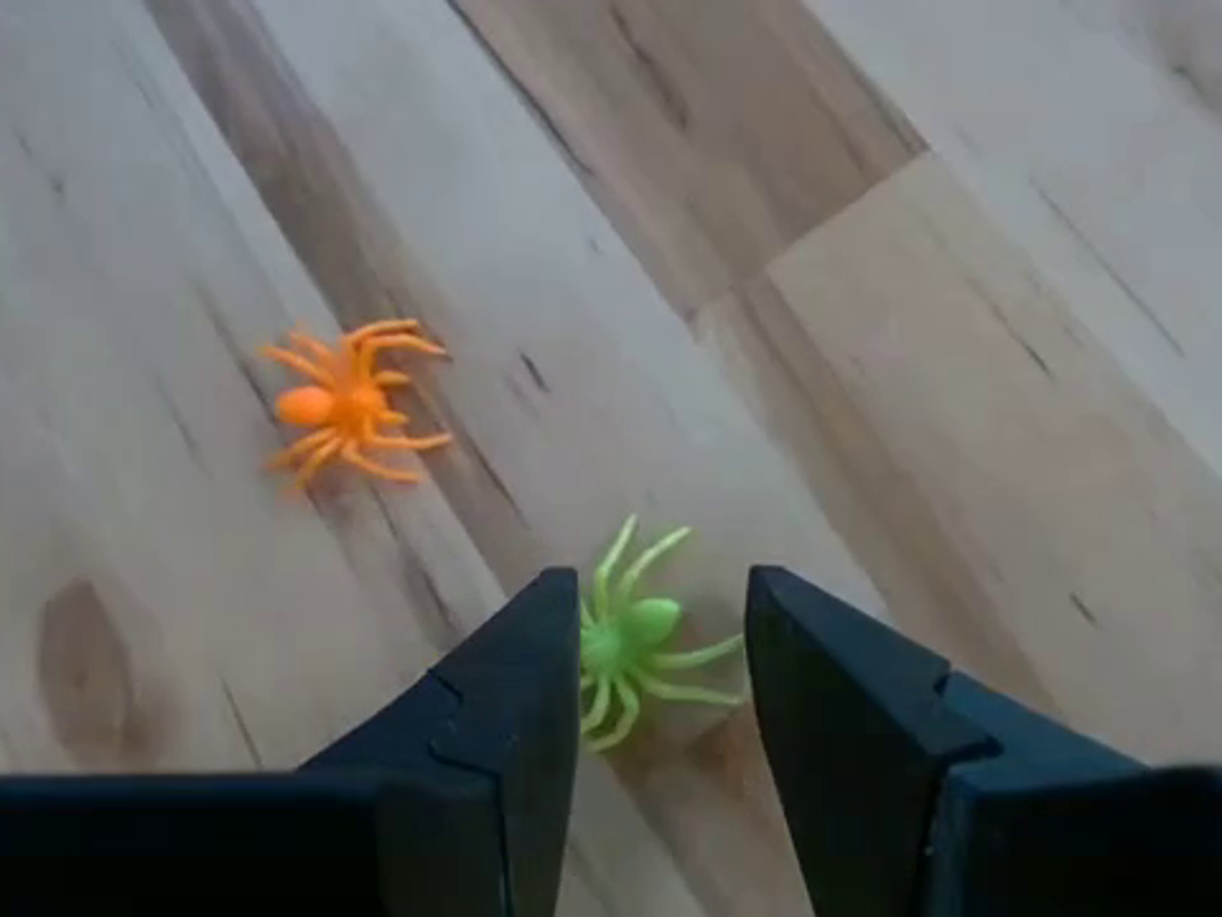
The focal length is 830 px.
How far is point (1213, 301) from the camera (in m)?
0.11
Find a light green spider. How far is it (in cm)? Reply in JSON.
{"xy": [635, 640], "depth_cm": 11.5}
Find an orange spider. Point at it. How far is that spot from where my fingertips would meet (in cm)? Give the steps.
Where the fingertips would meet: pixel (677, 600), depth ≈ 10.9 cm
Orange spider: pixel (350, 406), depth ≈ 12.7 cm
Ahead = object depth - fingertip depth = 12.7 - 10.9 = 1.8 cm
Right of the fingertips ≈ -4.9 cm
Down from the fingertips ≈ -2.7 cm
Straight-line distance = sqrt(ahead^2 + right^2 + down^2) = sqrt(1.8^2 + (-4.9)^2 + (-2.7)^2) = 5.9 cm
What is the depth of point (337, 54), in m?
0.14
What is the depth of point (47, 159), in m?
0.15
